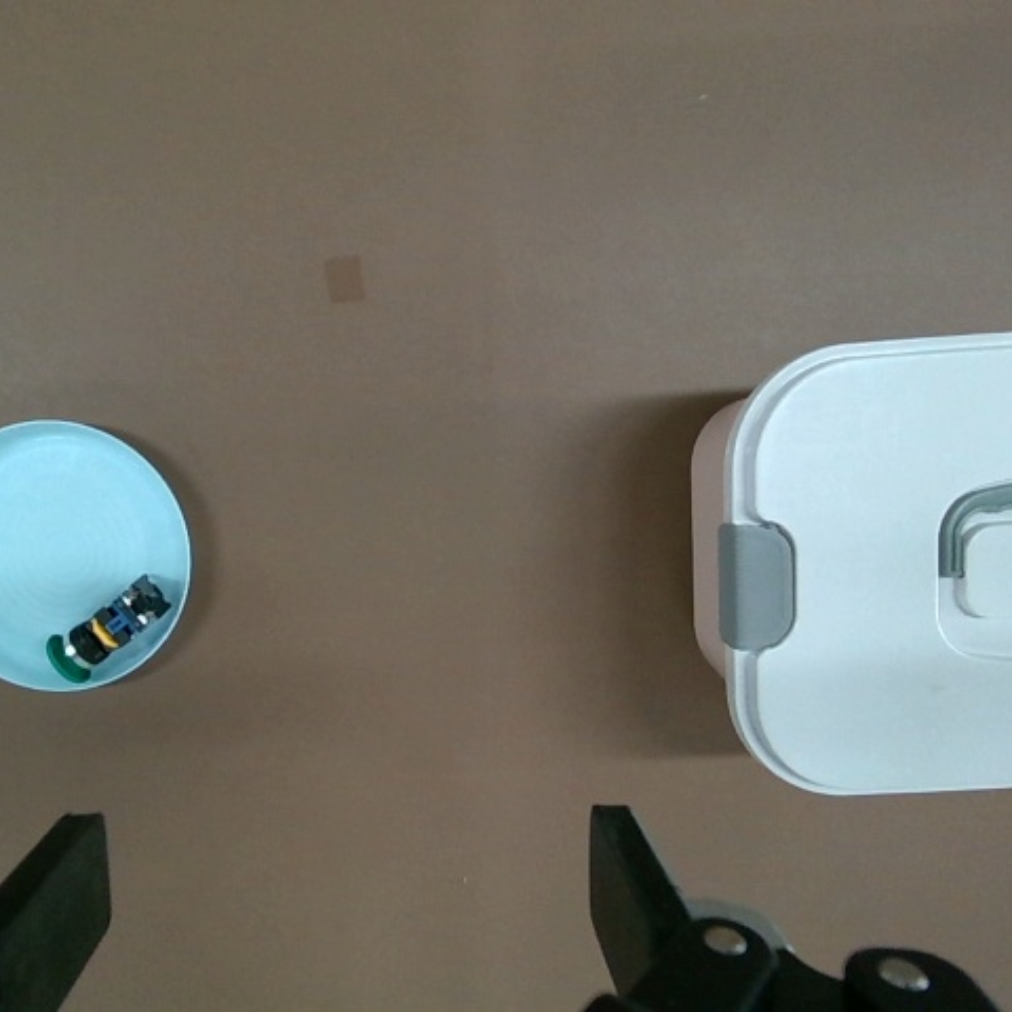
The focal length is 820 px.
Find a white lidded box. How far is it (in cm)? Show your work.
Location: (905, 572)
Endpoints: (883, 342), (883, 793)
Span in the image = 793 - 342 = 451 px
Real span ≈ 23.4 cm
Distance from the camera = focal length · real span / span in the image = 820 · 23.4 / 451 = 42.5 cm
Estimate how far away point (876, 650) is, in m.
0.416
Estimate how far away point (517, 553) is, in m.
0.565
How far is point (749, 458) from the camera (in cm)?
40.8
